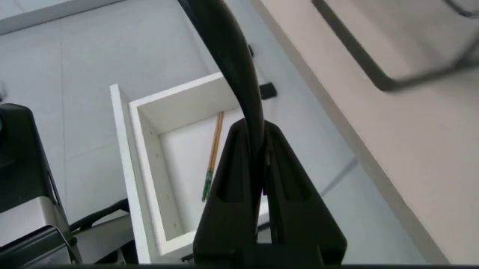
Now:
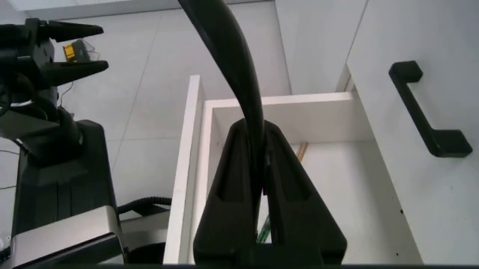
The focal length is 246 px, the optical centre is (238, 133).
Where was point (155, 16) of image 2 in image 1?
[56, 25]
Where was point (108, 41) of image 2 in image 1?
[11, 64]
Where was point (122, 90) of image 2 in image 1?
[49, 111]
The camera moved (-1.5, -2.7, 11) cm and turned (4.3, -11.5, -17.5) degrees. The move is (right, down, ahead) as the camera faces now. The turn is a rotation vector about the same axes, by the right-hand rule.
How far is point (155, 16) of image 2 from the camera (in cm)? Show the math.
Same point in image 1: (56, 25)
Lens distortion: small
With the camera's turn undone = (56, 25) rotated by (-4.3, 11.5, 17.5) degrees = (158, 20)
Disparity in y = 20 − 16 = 4 px, too small to triangulate
Depth by eye ≈ 169.2 cm
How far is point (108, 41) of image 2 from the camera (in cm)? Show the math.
Same point in image 1: (11, 64)
Lens distortion: small
With the camera's turn undone = (11, 64) rotated by (-4.3, 11.5, 17.5) degrees = (115, 43)
Disparity in x = 115 − 108 = 7 px, too small to triangulate
Depth by eye ≈ 163.1 cm
